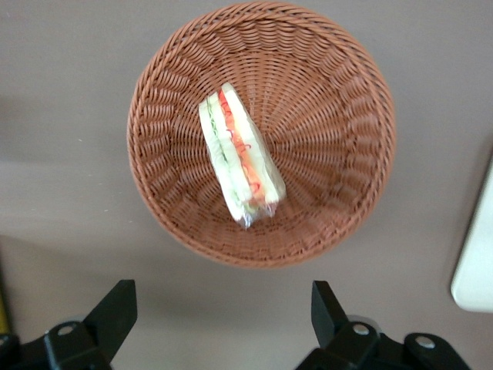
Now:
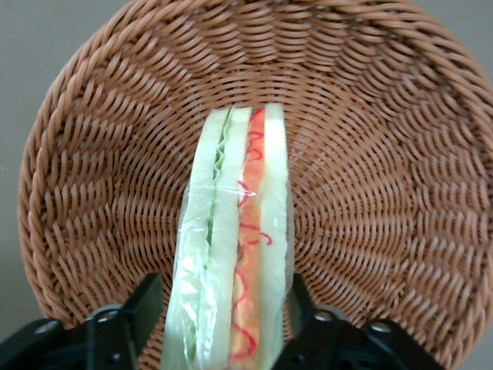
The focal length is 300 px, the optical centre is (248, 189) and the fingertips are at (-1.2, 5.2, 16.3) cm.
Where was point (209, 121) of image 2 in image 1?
[200, 111]
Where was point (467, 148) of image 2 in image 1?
[356, 74]
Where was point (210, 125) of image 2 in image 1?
[202, 112]
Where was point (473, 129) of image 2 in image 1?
[353, 64]
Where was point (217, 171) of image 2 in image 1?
[215, 131]
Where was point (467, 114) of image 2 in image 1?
[346, 56]
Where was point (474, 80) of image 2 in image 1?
[346, 39]
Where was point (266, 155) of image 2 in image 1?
[233, 111]
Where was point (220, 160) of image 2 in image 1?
[214, 125]
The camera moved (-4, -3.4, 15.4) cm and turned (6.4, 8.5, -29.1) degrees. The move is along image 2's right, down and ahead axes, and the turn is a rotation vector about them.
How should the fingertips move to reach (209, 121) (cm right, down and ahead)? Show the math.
Match in image 1: (200, 111)
Lens distortion: small, but there's too little parallax to triangulate reliably
Depth ≈ 17.6 cm
Right of the camera = (x - centre x) * depth / focal length = (209 - 248) * 17.6 / 300 = -2.3 cm
Down from the camera = (y - centre y) * depth / focal length = (121 - 189) * 17.6 / 300 = -4.0 cm
Offset = (right, down, depth) - fingertips = (-2.3, -4.0, 17.6) - (-1.2, 5.2, 16.3) = (-1.1, -9.2, 1.3) cm
Between the fingers? no
